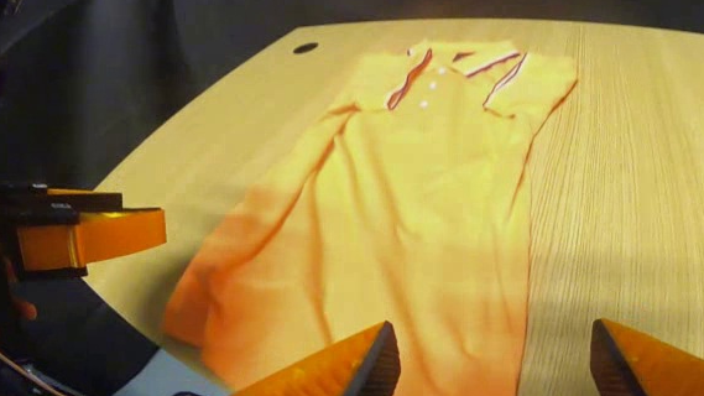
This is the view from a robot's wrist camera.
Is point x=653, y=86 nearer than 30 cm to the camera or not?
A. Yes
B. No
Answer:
B
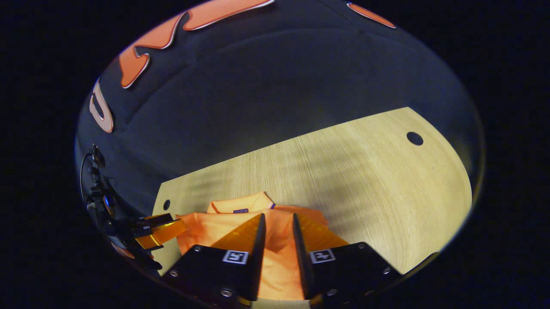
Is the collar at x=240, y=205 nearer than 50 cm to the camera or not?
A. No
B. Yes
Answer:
B
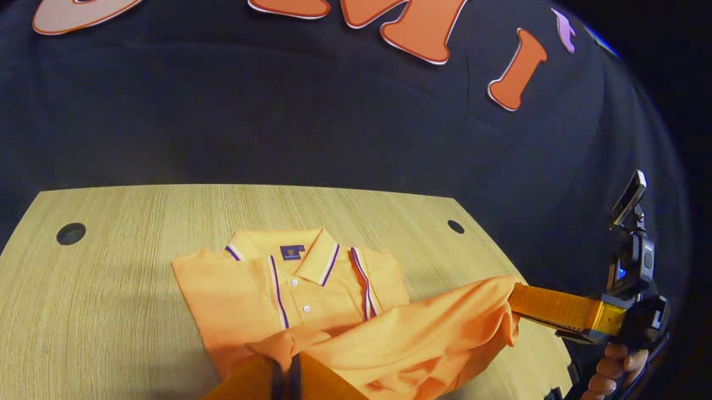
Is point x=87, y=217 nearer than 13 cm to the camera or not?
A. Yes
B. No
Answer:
B
